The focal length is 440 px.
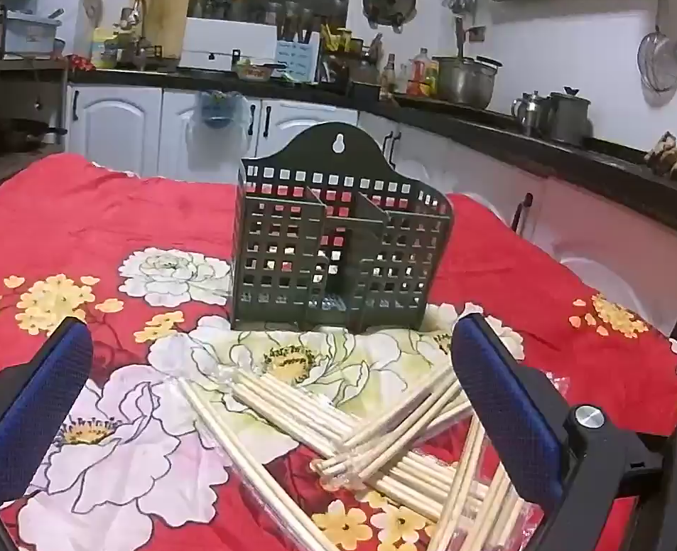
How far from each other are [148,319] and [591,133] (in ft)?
4.481

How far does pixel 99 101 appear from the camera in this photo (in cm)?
148.5

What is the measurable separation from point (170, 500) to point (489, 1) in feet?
7.083

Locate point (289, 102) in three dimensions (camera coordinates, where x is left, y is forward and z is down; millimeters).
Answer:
(188, 1668, -696)

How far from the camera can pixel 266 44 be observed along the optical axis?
2017mm

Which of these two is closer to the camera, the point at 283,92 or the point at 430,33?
the point at 283,92

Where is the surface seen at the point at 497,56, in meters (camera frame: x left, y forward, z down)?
(-0.734, 1.656, -0.910)

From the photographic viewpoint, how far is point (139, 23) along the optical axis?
1690 millimetres

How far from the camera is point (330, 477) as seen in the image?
214 mm

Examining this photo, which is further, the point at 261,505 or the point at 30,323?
the point at 30,323

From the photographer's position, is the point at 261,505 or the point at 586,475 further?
the point at 261,505

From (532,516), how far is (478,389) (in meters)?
0.170

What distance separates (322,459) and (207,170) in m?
1.668

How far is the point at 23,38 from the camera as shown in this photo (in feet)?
3.443

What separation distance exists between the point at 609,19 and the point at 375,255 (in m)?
1.297

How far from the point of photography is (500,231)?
0.681 m

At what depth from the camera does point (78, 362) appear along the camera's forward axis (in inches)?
3.80

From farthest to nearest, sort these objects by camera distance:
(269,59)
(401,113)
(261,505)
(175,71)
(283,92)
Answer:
(269,59)
(175,71)
(283,92)
(401,113)
(261,505)

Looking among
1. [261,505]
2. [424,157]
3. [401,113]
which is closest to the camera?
[261,505]

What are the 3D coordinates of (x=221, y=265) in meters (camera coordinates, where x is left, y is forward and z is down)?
(0.115, 0.424, -0.009)

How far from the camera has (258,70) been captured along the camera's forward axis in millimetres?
1886

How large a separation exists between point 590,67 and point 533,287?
3.580ft

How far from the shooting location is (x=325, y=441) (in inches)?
9.61
